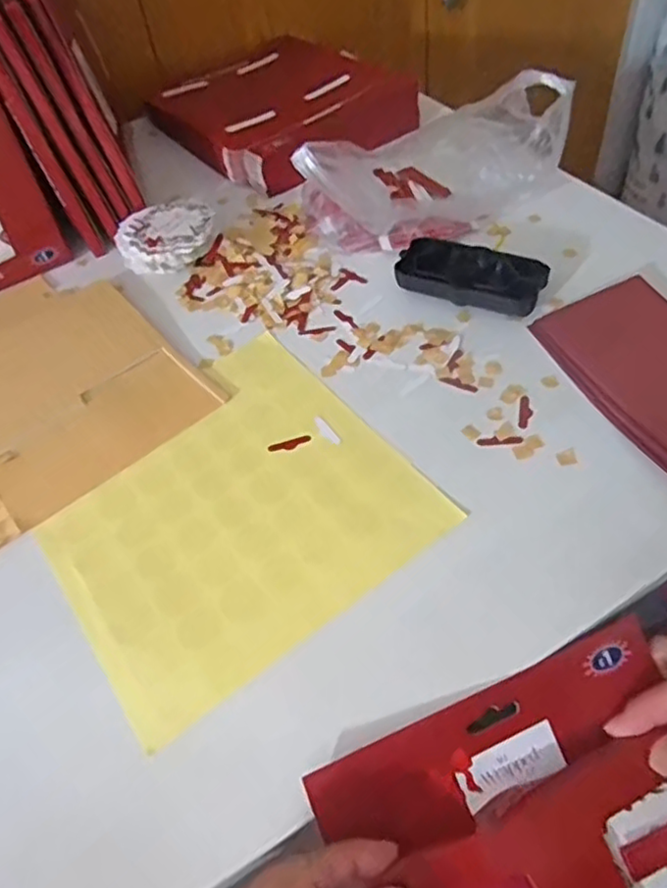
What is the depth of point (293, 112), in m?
0.666
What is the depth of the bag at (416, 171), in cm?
54.3
